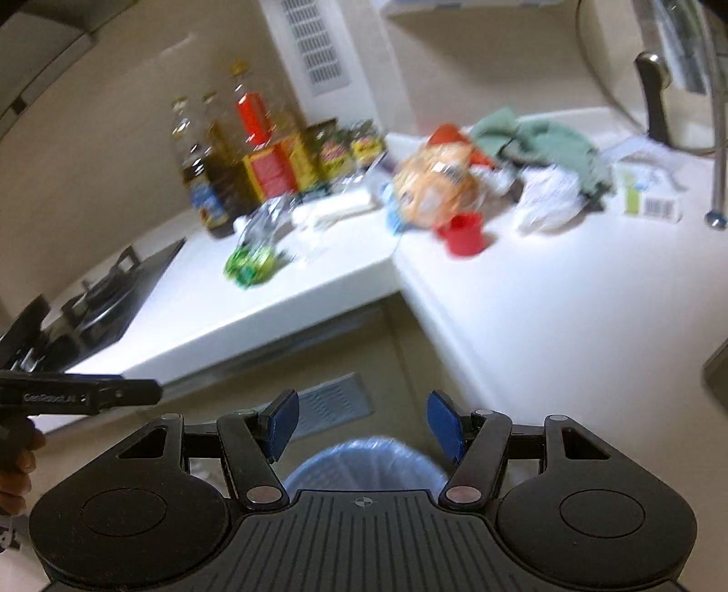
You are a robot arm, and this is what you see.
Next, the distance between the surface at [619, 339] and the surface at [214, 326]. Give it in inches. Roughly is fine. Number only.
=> 13
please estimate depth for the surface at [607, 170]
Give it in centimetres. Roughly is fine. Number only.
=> 29
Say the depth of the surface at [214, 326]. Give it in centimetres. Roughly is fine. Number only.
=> 32
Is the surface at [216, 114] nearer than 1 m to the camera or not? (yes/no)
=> Yes
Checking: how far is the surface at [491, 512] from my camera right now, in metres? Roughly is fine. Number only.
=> 0.05
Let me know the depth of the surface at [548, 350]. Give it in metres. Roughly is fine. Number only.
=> 0.17
